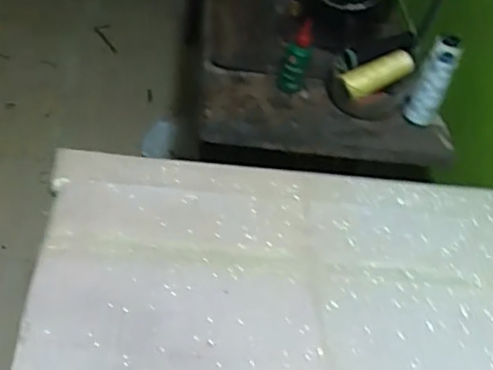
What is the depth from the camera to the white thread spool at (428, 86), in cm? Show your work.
Edges: (454, 35), (414, 125)
Actual size across the line of sight ≈ 15.1 cm
Apparent size = √((454 − 414)² + (125 − 35)²) = 98 px
Focal length ≈ 600 px
Distance from the camera = focal length × actual size ÷ apparent size = 600 × 15.1 ÷ 98 = 92.4 cm
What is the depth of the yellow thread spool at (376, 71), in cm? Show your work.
Edges: (345, 88), (413, 59)
Actual size across the line of sight ≈ 11.3 cm
Apparent size = √((413 − 345)² + (88 − 59)²) = 74 px
Distance from the camera = focal length × actual size ÷ apparent size = 600 × 11.3 ÷ 74 = 91.6 cm
